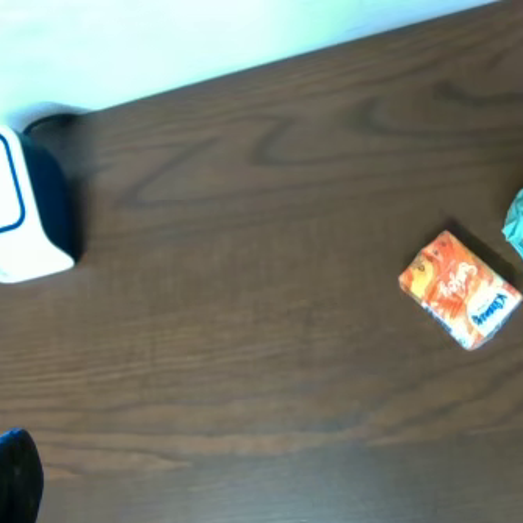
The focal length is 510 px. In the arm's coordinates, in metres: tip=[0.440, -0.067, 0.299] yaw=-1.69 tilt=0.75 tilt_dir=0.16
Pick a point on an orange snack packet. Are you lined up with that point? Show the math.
Orange snack packet: pixel (448, 280)
Where the gripper would land, going straight down: (383, 437)
Offset right in the image ≈ 0.053 m
Offset up in the image ≈ 0.109 m
Image right, in the arm's axes = (cos(yaw), sin(yaw)) = (cos(-1.69), sin(-1.69)) = (-0.119, -0.993)
Image up, in the arm's axes = (-sin(yaw), cos(yaw)) = (0.993, -0.119)
Move = offset right × image right + offset up × image up = 0.053 × (-0.119, -0.993) + 0.109 × (0.993, -0.119) = (0.102, -0.066) m
Goal = tip + move = (0.440, -0.067) + (0.102, -0.066) = (0.542, -0.133) m
Distance to move = √(0.102² + (-0.066)²) = 0.121 m
Lined up (within 0.02 m)? 0.121 ≥ 0.02, so no
